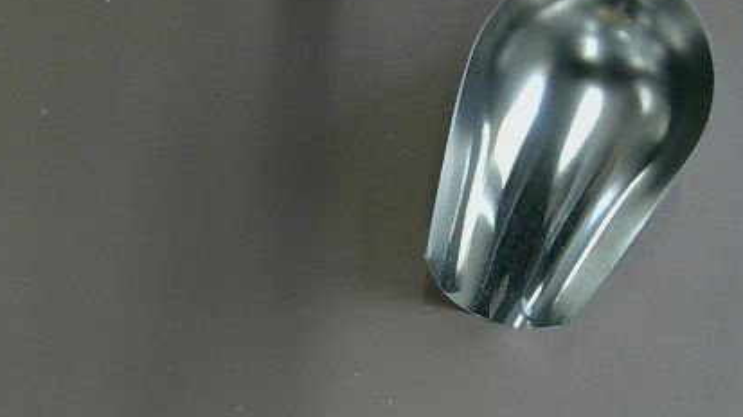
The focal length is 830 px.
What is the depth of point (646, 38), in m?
0.329
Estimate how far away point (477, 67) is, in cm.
33.7
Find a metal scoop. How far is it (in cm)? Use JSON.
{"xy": [585, 94], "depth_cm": 33.6}
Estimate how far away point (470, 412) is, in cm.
36.7
